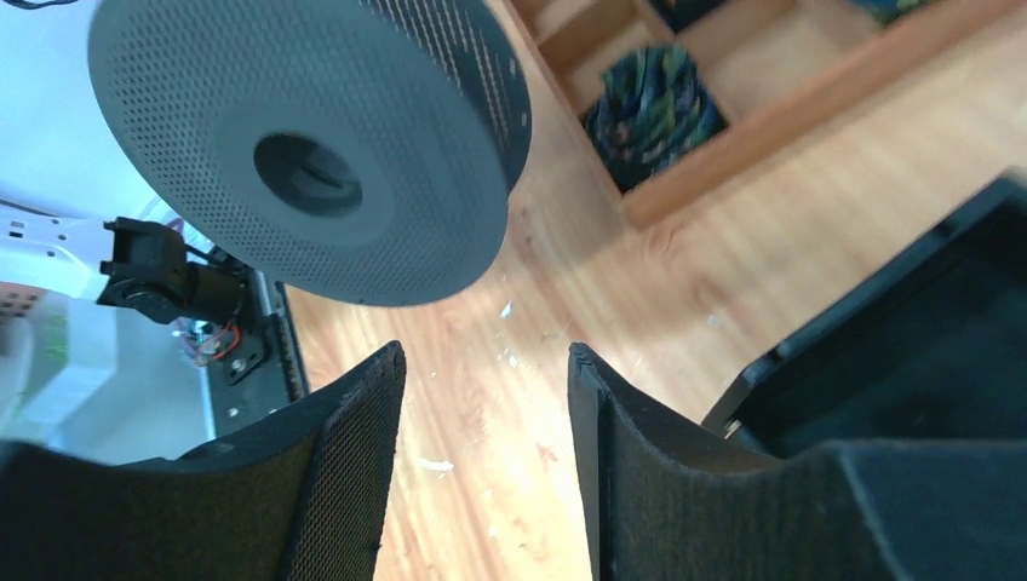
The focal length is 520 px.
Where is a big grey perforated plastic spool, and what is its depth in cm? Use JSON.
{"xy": [319, 120], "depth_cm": 22.0}
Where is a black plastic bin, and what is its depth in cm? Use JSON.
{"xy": [900, 368], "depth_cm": 28.3}
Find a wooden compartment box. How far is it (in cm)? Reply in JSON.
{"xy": [793, 57], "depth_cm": 35.7}
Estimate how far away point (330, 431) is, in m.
0.086
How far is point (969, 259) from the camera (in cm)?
27.8
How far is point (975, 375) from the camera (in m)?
0.266
